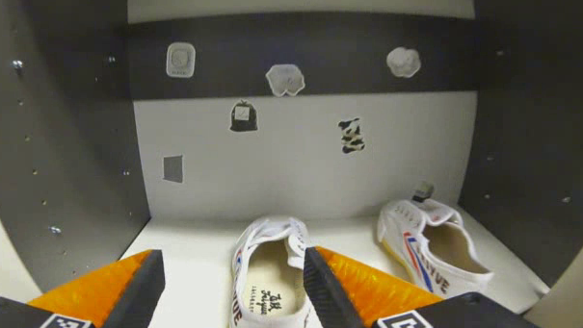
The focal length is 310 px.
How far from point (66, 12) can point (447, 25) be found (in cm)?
47.3

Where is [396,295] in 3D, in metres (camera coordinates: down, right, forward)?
(0.059, 0.043, 0.106)

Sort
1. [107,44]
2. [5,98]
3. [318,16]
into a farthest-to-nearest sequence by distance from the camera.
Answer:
1. [318,16]
2. [107,44]
3. [5,98]

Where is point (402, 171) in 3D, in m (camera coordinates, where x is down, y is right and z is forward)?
(0.018, 0.165, 0.440)

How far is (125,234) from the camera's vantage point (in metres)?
0.349

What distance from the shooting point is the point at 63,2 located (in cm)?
17.8

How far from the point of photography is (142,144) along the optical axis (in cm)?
38.2

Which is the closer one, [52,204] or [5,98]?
[5,98]

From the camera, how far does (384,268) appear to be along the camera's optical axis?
34.9 cm

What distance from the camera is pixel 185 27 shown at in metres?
0.324

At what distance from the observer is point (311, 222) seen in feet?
1.494

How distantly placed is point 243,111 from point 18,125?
263mm

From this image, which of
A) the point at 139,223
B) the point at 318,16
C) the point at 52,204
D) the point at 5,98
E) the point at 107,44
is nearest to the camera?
the point at 5,98

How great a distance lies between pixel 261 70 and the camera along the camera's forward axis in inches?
14.09

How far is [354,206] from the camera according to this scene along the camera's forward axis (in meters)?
0.453

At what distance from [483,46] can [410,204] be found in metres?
0.275

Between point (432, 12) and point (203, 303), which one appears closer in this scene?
point (203, 303)

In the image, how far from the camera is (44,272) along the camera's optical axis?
180mm

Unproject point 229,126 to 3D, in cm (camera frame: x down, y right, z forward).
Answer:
(-5.4, -7.8, 38.2)

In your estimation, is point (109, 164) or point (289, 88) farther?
point (289, 88)

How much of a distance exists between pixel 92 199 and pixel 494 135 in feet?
1.673

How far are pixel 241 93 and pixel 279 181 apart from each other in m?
0.145

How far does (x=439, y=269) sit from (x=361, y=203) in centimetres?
20.9
